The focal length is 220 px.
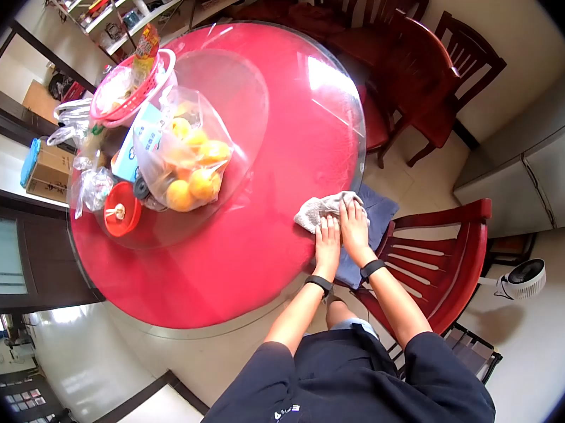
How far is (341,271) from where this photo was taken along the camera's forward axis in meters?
0.80

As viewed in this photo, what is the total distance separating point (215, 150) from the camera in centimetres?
52.4

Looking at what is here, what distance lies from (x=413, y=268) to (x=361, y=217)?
279 mm

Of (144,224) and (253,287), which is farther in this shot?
(144,224)

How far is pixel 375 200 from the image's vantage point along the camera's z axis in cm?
80.9

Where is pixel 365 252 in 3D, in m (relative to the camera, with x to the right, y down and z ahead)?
(0.187, 0.093, 0.462)

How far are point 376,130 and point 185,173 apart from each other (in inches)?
36.54

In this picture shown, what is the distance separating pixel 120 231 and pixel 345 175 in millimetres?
723

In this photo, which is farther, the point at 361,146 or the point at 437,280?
the point at 361,146

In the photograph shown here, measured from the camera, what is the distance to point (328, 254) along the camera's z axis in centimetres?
50.7

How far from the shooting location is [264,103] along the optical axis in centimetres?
62.3

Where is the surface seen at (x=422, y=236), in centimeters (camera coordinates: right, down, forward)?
(45.6, 8.0, 60.1)

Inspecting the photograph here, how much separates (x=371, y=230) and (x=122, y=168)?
885 mm

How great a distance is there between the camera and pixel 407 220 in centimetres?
72.2

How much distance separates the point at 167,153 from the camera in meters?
0.41

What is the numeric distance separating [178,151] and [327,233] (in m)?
0.40

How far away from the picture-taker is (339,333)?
51.7cm

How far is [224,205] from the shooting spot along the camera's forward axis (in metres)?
0.60

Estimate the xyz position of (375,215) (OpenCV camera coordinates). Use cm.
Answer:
(36.8, 1.6, 80.5)

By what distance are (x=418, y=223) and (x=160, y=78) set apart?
1.02 meters
